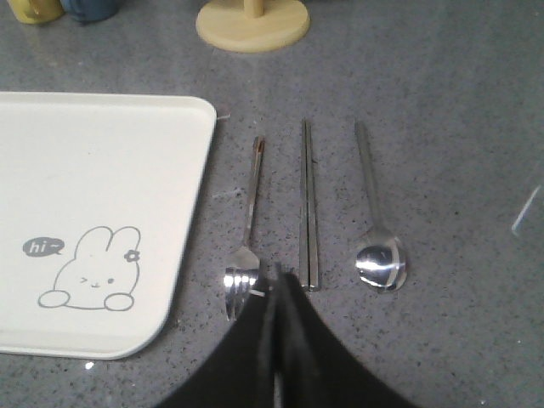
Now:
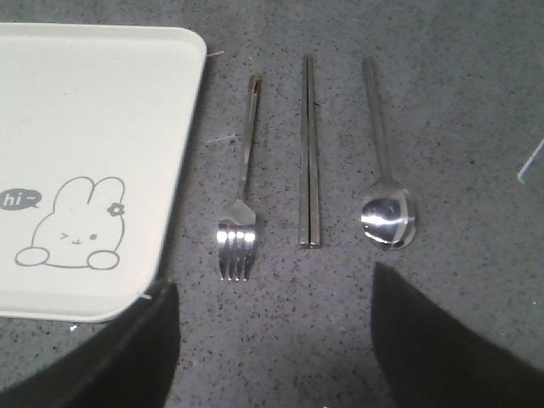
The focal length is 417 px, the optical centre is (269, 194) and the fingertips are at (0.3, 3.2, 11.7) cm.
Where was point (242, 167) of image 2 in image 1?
[247, 217]
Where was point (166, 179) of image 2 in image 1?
[178, 228]
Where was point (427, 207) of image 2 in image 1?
[416, 254]
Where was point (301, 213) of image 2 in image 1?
[301, 259]
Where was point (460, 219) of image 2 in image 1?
[447, 264]
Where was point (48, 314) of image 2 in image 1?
[67, 352]
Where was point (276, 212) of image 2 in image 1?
[278, 258]
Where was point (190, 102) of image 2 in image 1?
[201, 160]
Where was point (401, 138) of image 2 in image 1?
[391, 191]
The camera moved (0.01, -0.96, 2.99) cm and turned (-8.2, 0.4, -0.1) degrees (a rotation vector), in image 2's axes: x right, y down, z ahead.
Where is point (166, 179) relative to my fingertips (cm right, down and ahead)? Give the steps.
In image 1: (178, 228)
Lens distortion: small
Without the rotation = (178, 228) rotated by (8.2, -0.4, 0.1) degrees = (175, 168)
Disparity in y = 168 - 179 = -11 px
Pixels from centre = 168 - 194 = -26 px
Depth = (focal length × move down - pixels from centre × move ahead) / disparity = (417 × (-0.96) - (-26) × 2.99) / (-11) = (-400.32 - (-77.74)) / (-11) = -322.58 / (-11) = 29.3 cm
Right of the camera = (x - centre x) × depth / focal length = (166 - 269) × 29.3 / 417 = -7.2 cm
Down from the camera = (y - centre y) × depth / focal length = (179 - 194) × 29.3 / 417 = -1.1 cm
From the fingertips = (right, down, depth) - fingertips = (-7.2, -1.1, 29.3) - (0.3, 3.2, 11.7) = (-7.5, -4.3, 17.6) cm
If I closed now, would that point be between the fingertips? no
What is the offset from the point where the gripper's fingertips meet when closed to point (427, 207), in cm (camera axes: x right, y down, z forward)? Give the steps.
In image 1: (416, 254)
Lens distortion: small, but the parallax is too slight for a reliable depth
Depth by eye ≈ 28.7 cm
Right of the camera = (x - centre x) × depth / focal length = (427 - 269) × 28.7 / 417 = 10.9 cm
Down from the camera = (y - centre y) × depth / focal length = (207 - 194) × 28.7 / 417 = 0.9 cm
From the fingertips = (right, down, depth) - fingertips = (10.9, 0.9, 28.7) - (0.3, 3.2, 11.7) = (10.6, -2.3, 17.0) cm
If I closed now, would that point be between the fingertips? no
